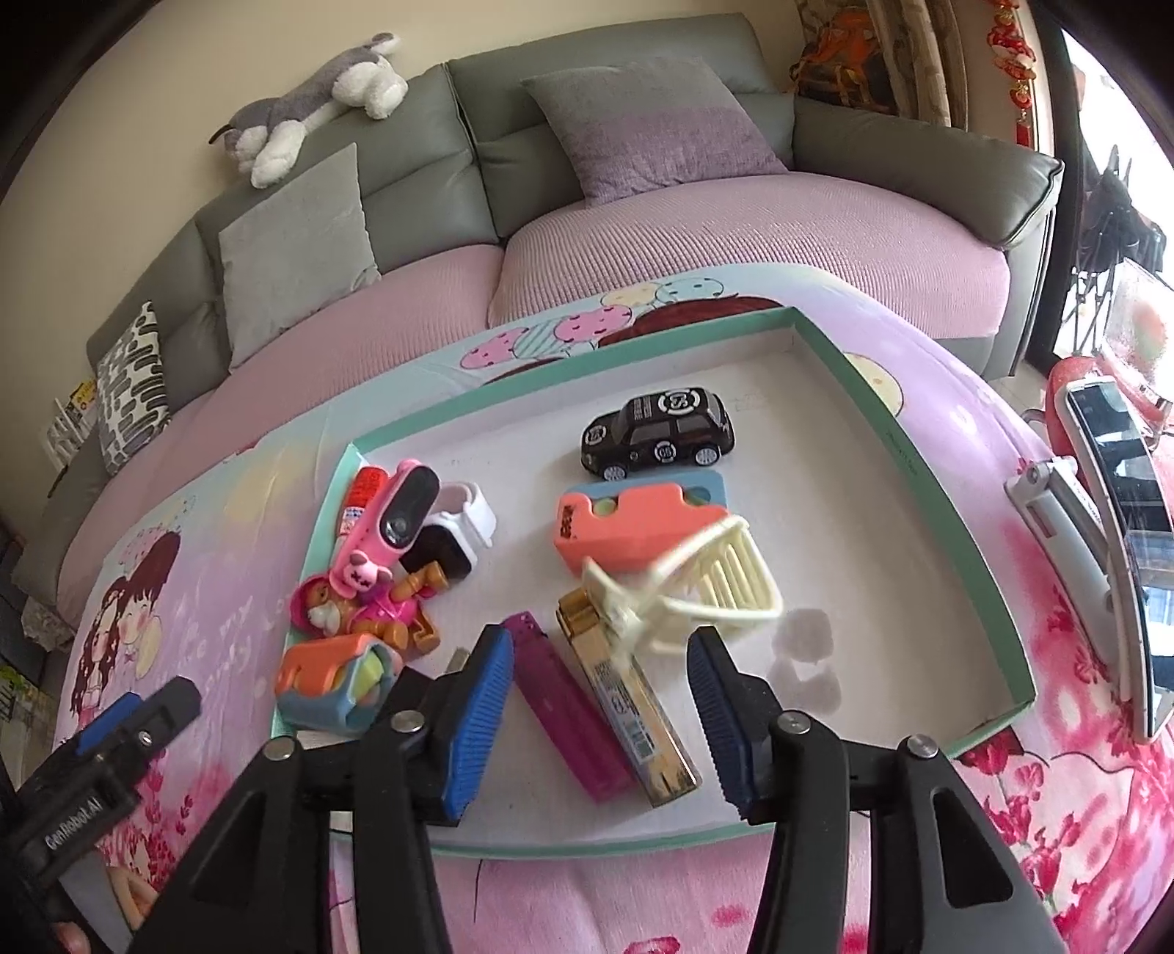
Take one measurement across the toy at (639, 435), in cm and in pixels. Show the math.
True size ≈ 7.0 cm
Opposite edges: (581, 445), (729, 421)
Size in pixels = √((729 − 581)² + (445 − 421)²) = 150 px
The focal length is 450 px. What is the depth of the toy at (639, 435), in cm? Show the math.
Depth = focal length × true size / size in pixels = 450 × 7.0 / 150 = 21.0 cm
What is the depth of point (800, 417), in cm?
20.7
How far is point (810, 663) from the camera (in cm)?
14.1
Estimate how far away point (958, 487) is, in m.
0.160
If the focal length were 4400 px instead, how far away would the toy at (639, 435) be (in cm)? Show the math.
Depth = focal length × true size / size in pixels = 4400 × 7.0 / 150 = 205.3 cm
